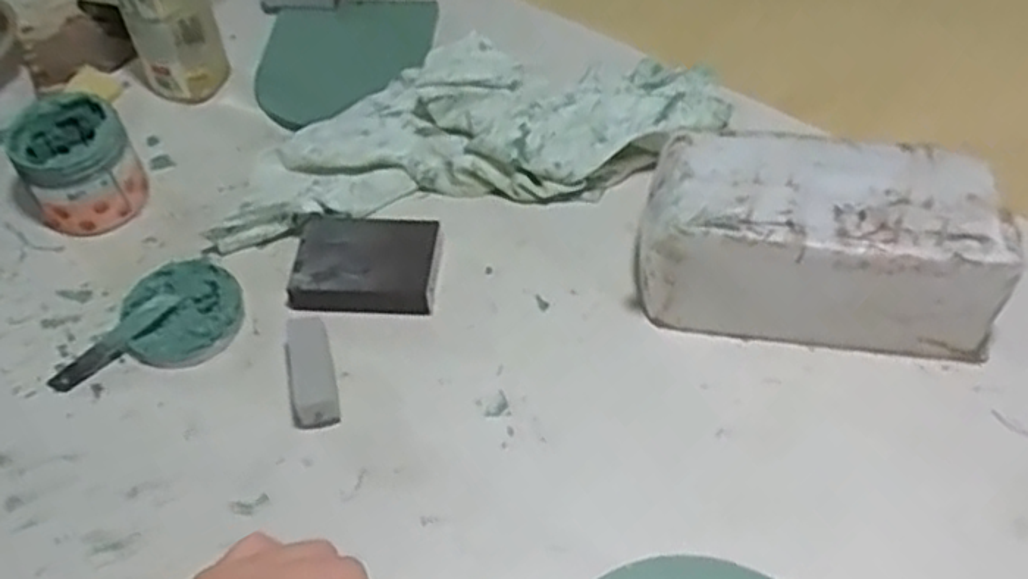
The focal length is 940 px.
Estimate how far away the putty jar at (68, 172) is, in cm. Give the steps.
Edges: (41, 96), (108, 231)
Actual span ~ 11.4 cm
Apparent span = sqrt((108 - 41)**2 + (231 - 96)**2) = 151 px
Distance = focal length * actual span / apparent span = 940 * 11.4 / 151 = 71.0 cm
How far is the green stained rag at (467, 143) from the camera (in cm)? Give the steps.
Edges: (255, 176), (731, 106)
Actual span ~ 37.6 cm
Apparent span = sqrt((731 - 255)**2 + (176 - 106)**2) = 481 px
Distance = focal length * actual span / apparent span = 940 * 37.6 / 481 = 73.5 cm
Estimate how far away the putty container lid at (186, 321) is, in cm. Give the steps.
Edges: (120, 312), (244, 312)
Actual span ~ 8.6 cm
Apparent span = 244 - 120 = 124 px
Distance = focal length * actual span / apparent span = 940 * 8.6 / 124 = 65.2 cm
